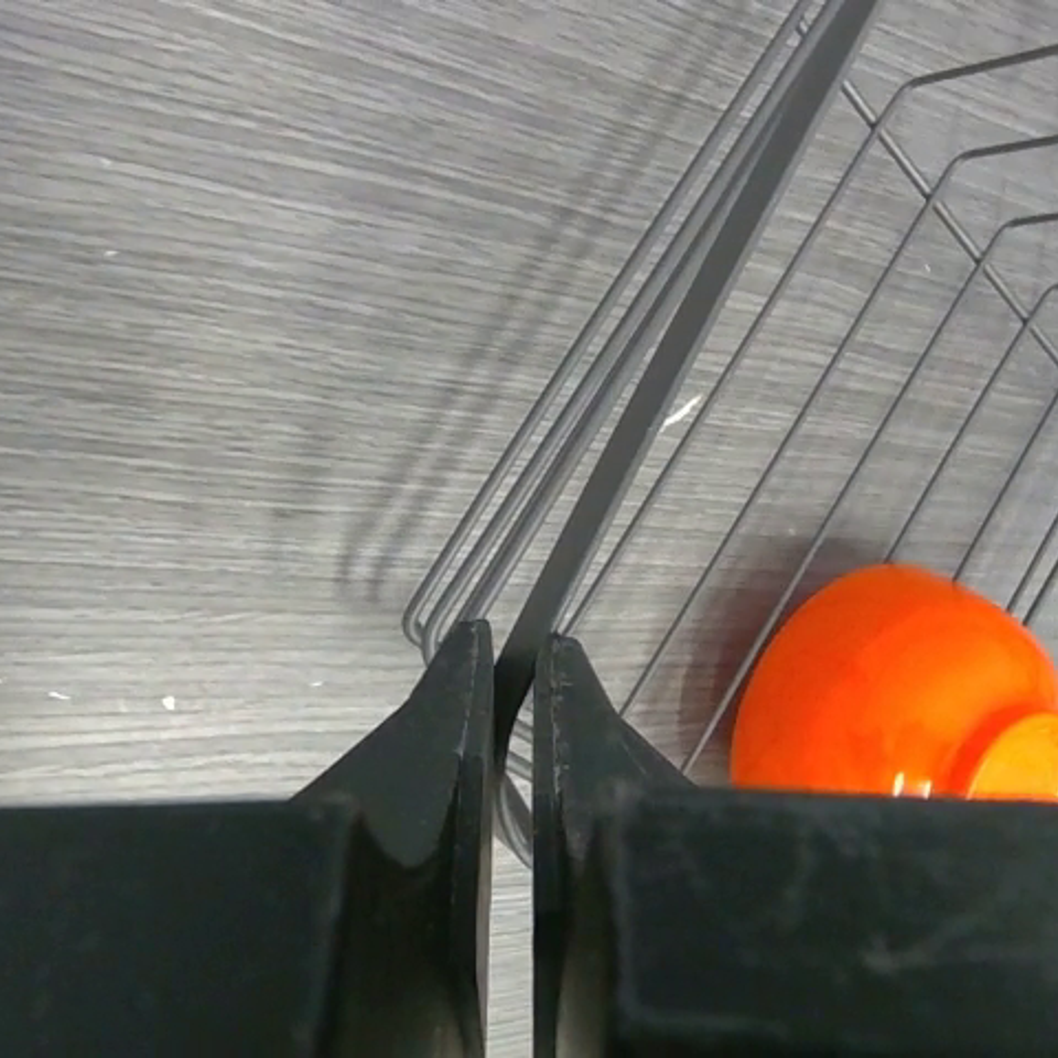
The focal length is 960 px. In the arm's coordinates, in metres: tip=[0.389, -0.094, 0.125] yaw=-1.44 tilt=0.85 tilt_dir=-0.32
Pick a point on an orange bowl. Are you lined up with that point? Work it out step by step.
Orange bowl: pixel (904, 704)
Where the gripper would land, going straight down: (323, 554)
Offset right in the image ≈ 0.135 m
Offset up in the image ≈ -0.039 m
Image right, in the arm's axes = (cos(yaw), sin(yaw)) = (cos(-1.44), sin(-1.44)) = (0.130, -0.991)
Image up, in the arm's axes = (-sin(yaw), cos(yaw)) = (0.991, 0.130)
Move = offset right × image right + offset up × image up = 0.135 × (0.130, -0.991) + (-0.039) × (0.991, 0.130) = (-0.021, -0.139) m
New position = tip + move = (0.389, -0.094) + (-0.021, -0.139) = (0.368, -0.233) m
Distance to move = √((-0.021)² + (-0.139)²) = 0.141 m
Lined up (within 0.02 m)? 0.141 ≥ 0.02, so no
